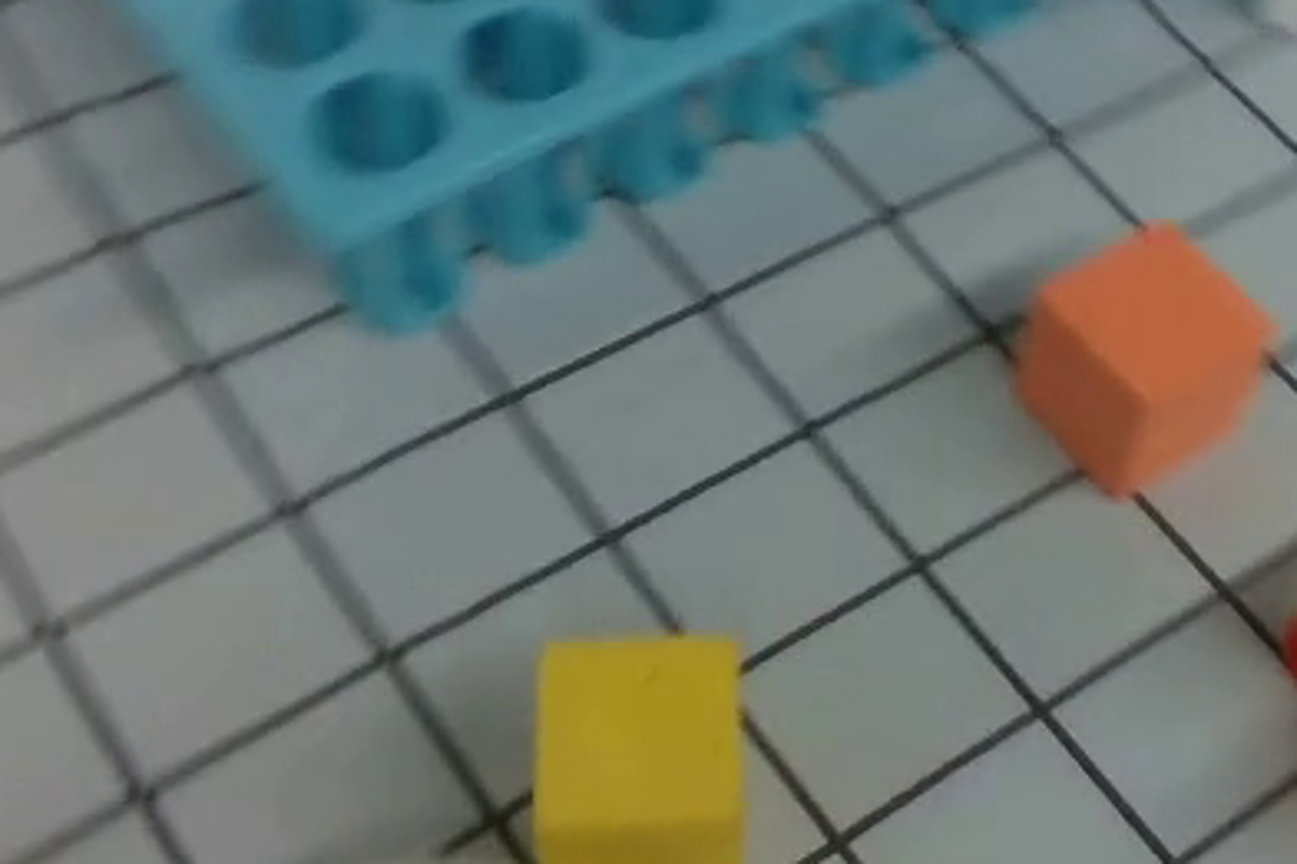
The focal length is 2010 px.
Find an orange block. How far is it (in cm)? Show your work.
Pixel: (1146, 342)
Endpoints: (1057, 437), (1223, 271)
Apparent size = √((1223 - 1057)² + (437 - 271)²) = 235 px
Physical size ≈ 4.8 cm
Distance from the camera = focal length · physical size / apparent size = 2010 · 4.8 / 235 = 41.1 cm
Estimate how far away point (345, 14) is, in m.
0.42
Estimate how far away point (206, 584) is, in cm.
39.5
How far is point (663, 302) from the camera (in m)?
0.44
